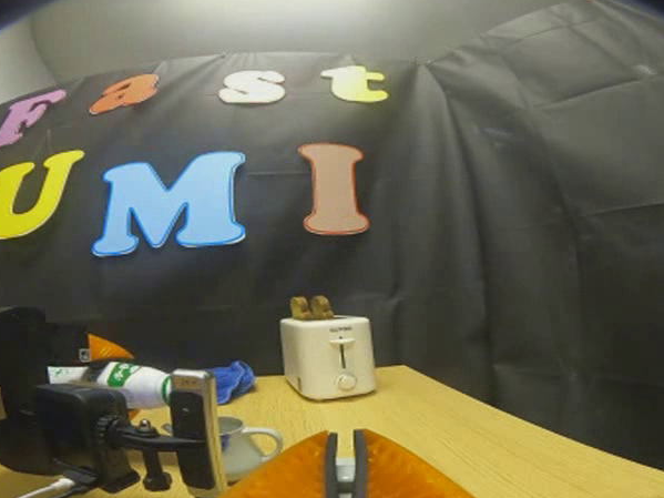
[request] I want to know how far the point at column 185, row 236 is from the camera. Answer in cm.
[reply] About 73.2cm.
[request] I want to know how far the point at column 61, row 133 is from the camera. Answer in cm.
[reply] About 80.4cm.
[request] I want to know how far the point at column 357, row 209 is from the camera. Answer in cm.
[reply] About 83.3cm.
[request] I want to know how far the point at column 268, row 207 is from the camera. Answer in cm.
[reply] About 78.5cm.
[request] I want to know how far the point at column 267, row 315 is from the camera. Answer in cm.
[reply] About 74.1cm.
